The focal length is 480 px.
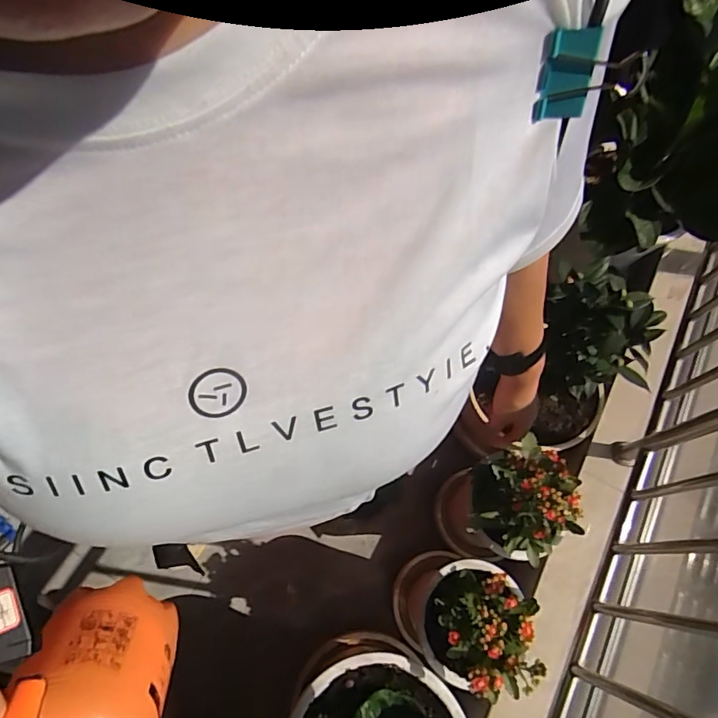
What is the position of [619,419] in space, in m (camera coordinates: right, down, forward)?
(0.652, 0.152, 1.209)

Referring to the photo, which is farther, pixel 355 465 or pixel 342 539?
pixel 342 539

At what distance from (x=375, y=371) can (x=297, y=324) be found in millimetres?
45

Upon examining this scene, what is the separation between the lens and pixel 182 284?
0.175 m

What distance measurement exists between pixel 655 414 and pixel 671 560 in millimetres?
323

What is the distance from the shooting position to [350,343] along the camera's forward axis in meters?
0.211

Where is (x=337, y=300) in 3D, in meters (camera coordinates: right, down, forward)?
(-0.009, -0.024, 0.201)

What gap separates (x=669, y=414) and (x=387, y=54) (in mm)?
1309

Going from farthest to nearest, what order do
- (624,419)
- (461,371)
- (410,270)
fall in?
(624,419) → (461,371) → (410,270)

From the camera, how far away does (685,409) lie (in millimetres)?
1207

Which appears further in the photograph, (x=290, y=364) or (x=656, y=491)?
(x=656, y=491)

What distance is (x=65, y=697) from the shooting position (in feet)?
1.420

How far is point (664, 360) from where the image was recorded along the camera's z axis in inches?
48.83

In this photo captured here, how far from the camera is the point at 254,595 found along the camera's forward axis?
50.45 inches

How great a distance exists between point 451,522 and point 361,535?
0.252 metres

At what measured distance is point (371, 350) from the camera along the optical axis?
0.707 feet

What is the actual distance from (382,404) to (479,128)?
0.125 m

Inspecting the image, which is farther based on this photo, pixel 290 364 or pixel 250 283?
pixel 290 364

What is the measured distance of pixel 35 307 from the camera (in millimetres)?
169

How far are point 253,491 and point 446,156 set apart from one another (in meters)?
0.175

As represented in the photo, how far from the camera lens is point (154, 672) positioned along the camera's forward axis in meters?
0.503

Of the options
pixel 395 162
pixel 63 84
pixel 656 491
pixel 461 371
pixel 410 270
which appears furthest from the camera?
pixel 656 491

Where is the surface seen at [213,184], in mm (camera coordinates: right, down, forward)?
(-49, -59, 163)
